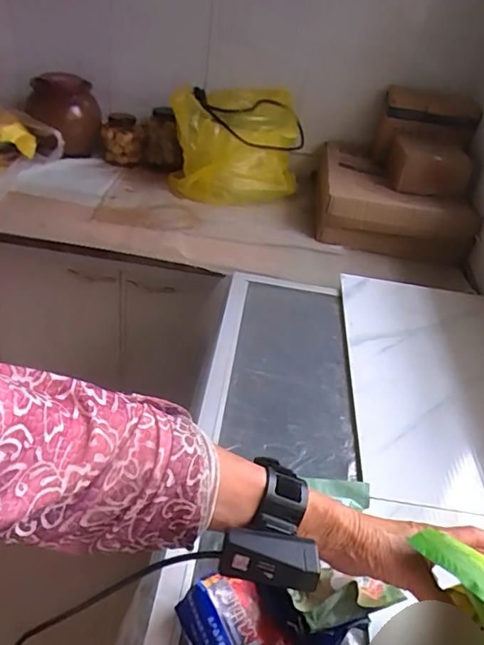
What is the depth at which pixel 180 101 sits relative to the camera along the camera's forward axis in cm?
140.3

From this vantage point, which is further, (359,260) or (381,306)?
(359,260)

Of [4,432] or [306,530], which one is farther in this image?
[306,530]

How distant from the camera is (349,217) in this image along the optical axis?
1288 mm

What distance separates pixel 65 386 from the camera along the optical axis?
34.6 cm

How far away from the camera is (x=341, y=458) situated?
0.732 m

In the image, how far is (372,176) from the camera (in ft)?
4.777

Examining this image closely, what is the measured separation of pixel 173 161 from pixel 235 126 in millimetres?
289

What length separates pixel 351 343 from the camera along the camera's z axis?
94.8 centimetres

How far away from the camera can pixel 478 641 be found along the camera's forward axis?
391mm

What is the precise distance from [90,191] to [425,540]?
1.296 meters

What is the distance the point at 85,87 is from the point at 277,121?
0.558 m

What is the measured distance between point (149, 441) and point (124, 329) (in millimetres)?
1068

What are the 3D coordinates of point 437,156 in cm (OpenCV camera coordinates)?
(50.2, -42.7, 132.1)

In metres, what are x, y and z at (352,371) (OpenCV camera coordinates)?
(0.190, 0.085, 0.882)

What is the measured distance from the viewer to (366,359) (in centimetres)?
91.0

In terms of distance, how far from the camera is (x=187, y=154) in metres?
1.398

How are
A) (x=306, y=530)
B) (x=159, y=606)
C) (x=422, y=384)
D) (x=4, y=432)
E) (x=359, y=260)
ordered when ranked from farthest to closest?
(x=359, y=260), (x=422, y=384), (x=159, y=606), (x=306, y=530), (x=4, y=432)

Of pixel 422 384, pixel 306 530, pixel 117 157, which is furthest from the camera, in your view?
pixel 117 157

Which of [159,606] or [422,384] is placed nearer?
[159,606]

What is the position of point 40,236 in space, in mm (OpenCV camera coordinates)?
(-479, -204, 1223)

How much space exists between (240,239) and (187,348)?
1.033ft

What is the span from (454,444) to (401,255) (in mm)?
660
